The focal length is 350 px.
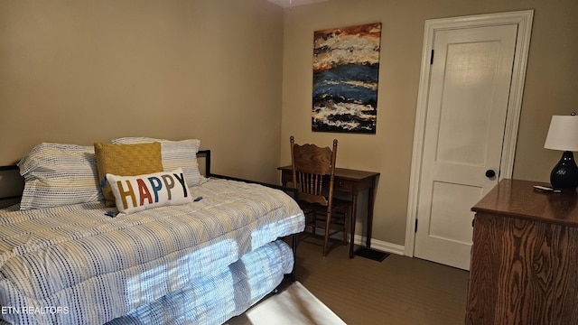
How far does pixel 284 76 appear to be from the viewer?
3846 mm

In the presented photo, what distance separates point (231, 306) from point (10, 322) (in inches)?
43.2

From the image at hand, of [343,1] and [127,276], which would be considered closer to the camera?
[127,276]

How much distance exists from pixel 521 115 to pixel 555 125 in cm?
71

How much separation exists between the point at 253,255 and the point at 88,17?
5.86 ft

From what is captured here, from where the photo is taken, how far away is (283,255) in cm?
241

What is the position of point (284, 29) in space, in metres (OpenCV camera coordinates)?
(-0.04, -1.43, 3.79)

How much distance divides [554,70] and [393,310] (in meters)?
2.05

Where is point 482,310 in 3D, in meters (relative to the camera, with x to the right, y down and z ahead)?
(0.94, 0.71, 1.71)

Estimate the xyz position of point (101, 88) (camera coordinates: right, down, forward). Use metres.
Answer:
(-1.21, -0.48, 2.28)

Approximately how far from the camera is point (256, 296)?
218cm

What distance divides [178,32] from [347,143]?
72.7 inches

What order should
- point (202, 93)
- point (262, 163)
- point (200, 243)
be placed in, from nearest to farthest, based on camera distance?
point (200, 243)
point (202, 93)
point (262, 163)

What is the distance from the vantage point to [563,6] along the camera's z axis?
2.47m

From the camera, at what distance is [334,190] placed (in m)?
3.59

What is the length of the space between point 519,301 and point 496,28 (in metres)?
2.06

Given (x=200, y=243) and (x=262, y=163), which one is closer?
(x=200, y=243)

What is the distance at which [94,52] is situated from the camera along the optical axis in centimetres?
222

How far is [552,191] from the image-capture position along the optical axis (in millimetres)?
2037

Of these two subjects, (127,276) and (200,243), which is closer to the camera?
(127,276)

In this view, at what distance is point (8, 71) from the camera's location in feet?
6.14

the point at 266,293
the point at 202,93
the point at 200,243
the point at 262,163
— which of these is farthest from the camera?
the point at 262,163

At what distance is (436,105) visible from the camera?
301cm
